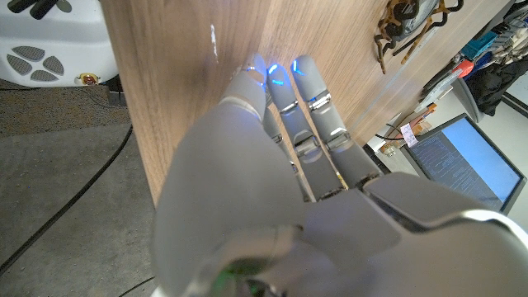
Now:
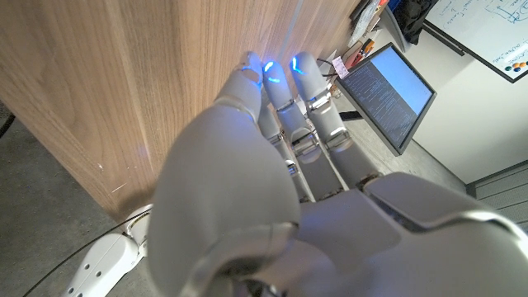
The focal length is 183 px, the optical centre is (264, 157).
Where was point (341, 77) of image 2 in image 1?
[410, 145]
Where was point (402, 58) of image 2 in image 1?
[479, 131]
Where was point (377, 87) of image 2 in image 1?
[450, 161]
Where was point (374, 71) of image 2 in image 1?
[445, 142]
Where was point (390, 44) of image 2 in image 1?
[464, 115]
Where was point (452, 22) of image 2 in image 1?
out of view
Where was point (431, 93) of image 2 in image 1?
[519, 178]
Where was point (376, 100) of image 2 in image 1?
[449, 176]
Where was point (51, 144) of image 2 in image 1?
[157, 193]
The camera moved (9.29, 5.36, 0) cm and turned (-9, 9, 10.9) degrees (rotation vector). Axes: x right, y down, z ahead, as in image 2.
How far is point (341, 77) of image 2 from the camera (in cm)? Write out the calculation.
In image 1: (410, 145)
Lens distortion: small, but non-square pixels can throw off triangulation
Estimated depth ≈ 74.9 cm
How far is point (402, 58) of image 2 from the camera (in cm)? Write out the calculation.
In image 1: (479, 131)
Lens distortion: small, but non-square pixels can throw off triangulation
Estimated depth ≈ 100.8 cm
